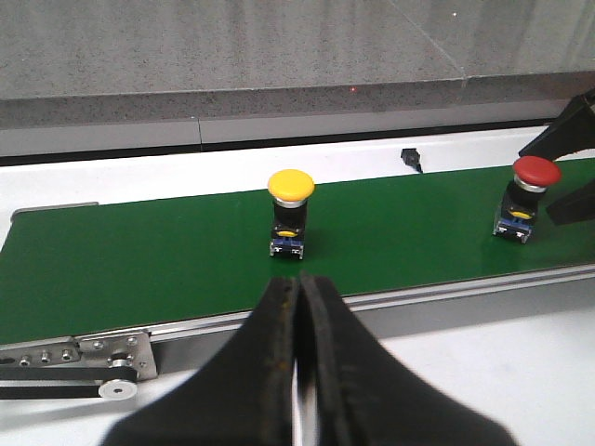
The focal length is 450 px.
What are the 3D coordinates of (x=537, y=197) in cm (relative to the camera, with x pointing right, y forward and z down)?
(20.7, 39.7, -0.4)

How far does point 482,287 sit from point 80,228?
36.6 cm

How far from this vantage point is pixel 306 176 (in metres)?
0.371

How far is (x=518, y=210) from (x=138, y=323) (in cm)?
33.3

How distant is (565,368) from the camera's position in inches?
16.10

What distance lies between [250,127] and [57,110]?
0.241m

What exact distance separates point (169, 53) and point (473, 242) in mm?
490

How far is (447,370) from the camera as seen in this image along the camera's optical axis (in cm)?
40.4

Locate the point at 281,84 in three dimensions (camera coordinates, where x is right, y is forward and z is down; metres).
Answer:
(-0.022, 0.600, -0.156)

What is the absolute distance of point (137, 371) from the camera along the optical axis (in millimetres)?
370

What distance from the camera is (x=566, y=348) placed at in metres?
0.425

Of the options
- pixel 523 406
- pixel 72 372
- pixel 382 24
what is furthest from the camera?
pixel 382 24

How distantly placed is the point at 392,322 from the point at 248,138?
336 mm

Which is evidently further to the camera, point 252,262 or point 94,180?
point 94,180

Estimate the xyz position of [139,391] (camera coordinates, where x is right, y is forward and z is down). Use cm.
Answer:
(-13.0, 37.9, 15.6)

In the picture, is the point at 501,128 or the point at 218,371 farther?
the point at 501,128

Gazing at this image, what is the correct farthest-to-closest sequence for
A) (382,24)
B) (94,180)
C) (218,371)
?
(382,24), (94,180), (218,371)

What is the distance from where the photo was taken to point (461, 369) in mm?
406

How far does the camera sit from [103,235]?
16.50 inches

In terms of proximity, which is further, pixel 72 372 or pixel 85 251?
pixel 85 251

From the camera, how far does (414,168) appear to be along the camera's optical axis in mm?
627

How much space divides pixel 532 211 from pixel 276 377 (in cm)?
39.5

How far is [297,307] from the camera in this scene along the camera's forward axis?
0.109 metres
